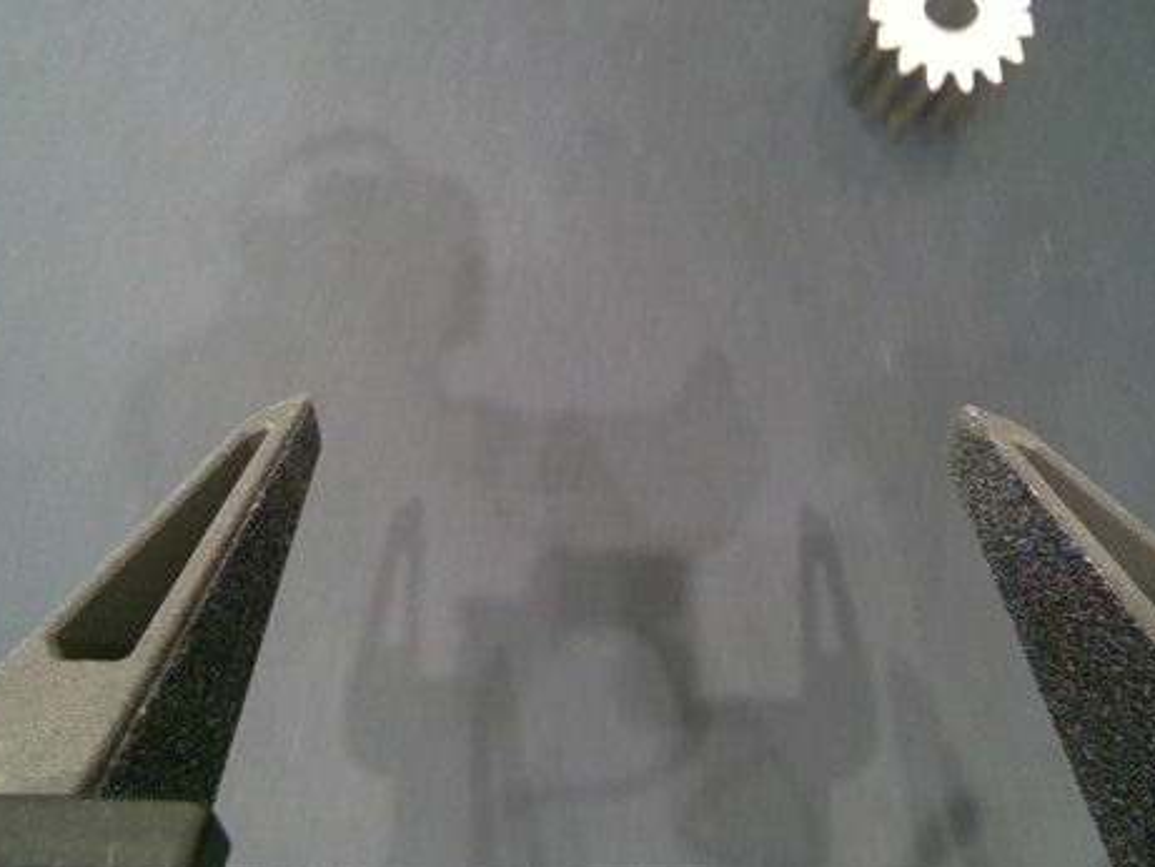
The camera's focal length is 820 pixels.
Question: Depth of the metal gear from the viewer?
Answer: ~0.21 m

